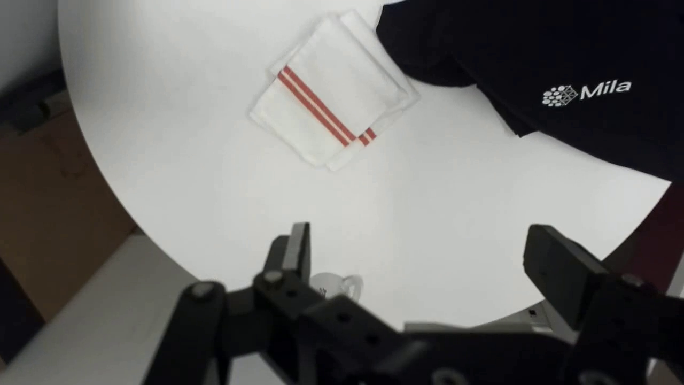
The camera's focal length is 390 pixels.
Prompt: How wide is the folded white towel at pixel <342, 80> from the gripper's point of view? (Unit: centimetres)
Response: Approx. 18.6 centimetres.

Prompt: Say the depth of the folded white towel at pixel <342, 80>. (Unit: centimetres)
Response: Approx. 50.4 centimetres.

